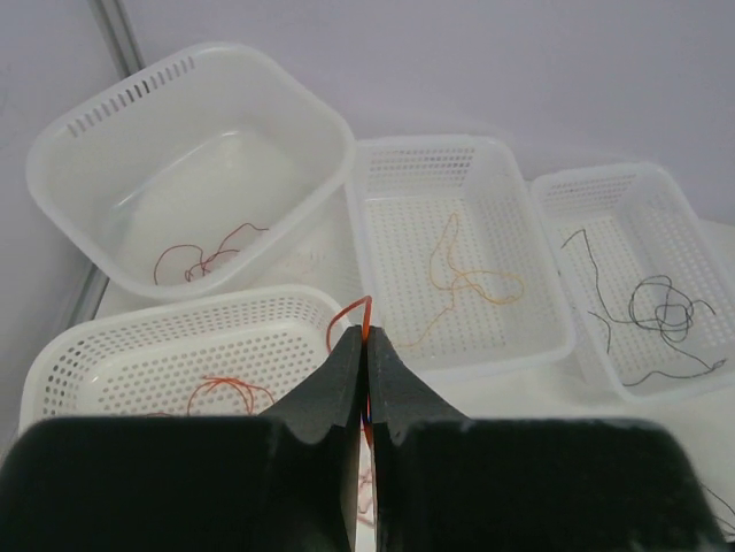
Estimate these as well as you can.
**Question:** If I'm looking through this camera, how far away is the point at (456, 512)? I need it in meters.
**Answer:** Around 0.028 m.

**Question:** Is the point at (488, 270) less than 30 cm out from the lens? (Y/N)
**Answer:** N

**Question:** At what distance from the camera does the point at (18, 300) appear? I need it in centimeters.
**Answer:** Around 54.4 cm.

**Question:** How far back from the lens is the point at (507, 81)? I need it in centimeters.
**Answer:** Estimated at 61.7 cm.

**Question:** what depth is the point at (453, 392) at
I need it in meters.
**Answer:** I'd say 0.626 m.

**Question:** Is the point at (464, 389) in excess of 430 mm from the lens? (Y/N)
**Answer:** Y

